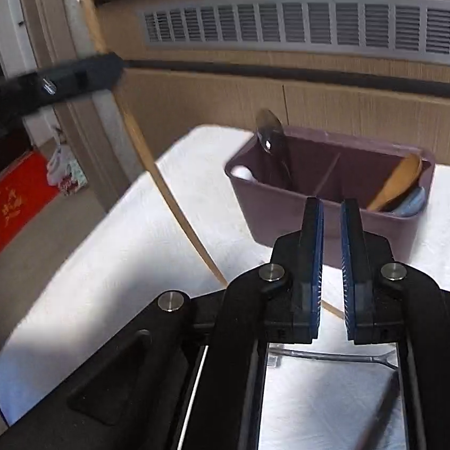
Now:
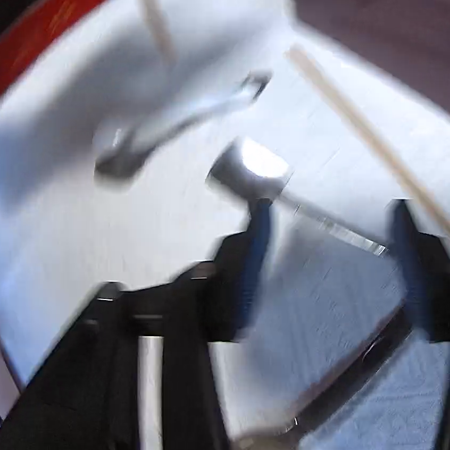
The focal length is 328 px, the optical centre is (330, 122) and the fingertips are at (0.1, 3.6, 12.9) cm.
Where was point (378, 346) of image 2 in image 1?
[380, 420]
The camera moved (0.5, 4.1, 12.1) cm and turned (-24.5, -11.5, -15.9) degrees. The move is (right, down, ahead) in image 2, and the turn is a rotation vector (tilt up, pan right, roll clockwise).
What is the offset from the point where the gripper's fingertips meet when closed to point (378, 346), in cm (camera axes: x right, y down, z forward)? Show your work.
Match in image 1: (380, 420)
Lens distortion: too large to triangulate
Depth ≈ 13.2 cm
Right of the camera ≈ 2.4 cm
Down from the camera ≈ 11.0 cm
From the fingertips = (right, down, depth) - fingertips = (2.4, 11.0, 13.2) - (0.1, 3.6, 12.9) = (2.3, 7.4, 0.3) cm
Between the fingers? no
